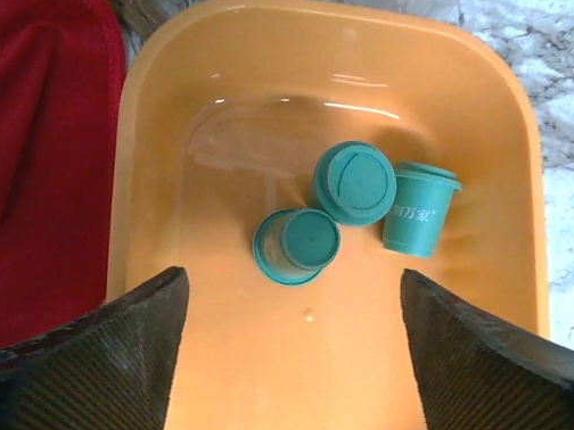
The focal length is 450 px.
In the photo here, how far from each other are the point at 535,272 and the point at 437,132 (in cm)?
8.6

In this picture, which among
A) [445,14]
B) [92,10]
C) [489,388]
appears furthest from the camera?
[445,14]

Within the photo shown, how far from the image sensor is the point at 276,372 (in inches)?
8.22

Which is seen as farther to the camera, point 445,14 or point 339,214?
point 445,14

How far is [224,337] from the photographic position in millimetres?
206

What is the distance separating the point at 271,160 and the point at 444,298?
12.8cm

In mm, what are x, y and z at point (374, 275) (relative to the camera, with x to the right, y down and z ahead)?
(44, 31, 223)

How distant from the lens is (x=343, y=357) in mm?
215

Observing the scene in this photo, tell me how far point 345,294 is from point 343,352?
0.093ft

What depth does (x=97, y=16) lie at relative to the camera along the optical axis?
7.81 inches

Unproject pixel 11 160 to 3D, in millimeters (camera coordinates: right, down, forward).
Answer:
(-113, -22, 185)

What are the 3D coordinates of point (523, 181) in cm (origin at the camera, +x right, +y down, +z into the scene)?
(9.7, -1.4, 18.0)

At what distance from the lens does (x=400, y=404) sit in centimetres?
21.8

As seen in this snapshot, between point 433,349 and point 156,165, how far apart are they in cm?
13.0

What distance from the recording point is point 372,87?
0.217m

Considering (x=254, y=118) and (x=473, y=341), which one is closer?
(x=473, y=341)

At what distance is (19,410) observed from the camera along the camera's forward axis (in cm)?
6.3

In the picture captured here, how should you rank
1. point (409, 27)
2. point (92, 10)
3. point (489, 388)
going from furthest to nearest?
point (92, 10), point (409, 27), point (489, 388)

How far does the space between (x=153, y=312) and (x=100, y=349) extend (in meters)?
0.028

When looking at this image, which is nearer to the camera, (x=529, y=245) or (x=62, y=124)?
(x=529, y=245)

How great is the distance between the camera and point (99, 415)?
87 mm

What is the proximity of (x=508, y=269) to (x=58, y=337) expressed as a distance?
0.555ft

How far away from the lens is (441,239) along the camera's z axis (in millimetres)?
227
